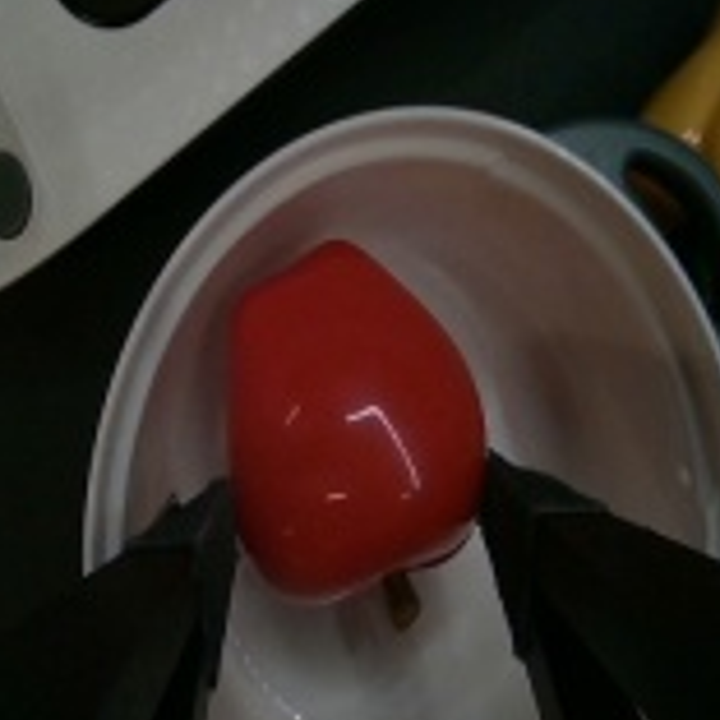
### Depth of the white scale at (53, 11) from the viewer? No need to be exact.
About 142 mm.

### Depth of the white bowl at (634, 343) from the viewer? No need to be exact.
About 144 mm.

### Depth of point (66, 450) from the viewer? No need to be exact.
About 173 mm.

### Depth of point (690, 348) from the viewer? No need to be exact.
About 136 mm.

### Depth of point (76, 417) from the viewer? No need to be exact.
About 173 mm.

### Depth of point (223, 71) from the viewer? No need to be exact.
About 145 mm.

### How far from the camera would you say point (690, 496) is? No need to be exact.
About 140 mm.

### Looking at this photo, is point (690, 708) or point (30, 583) farther from where the picture was taken?
Point (30, 583).

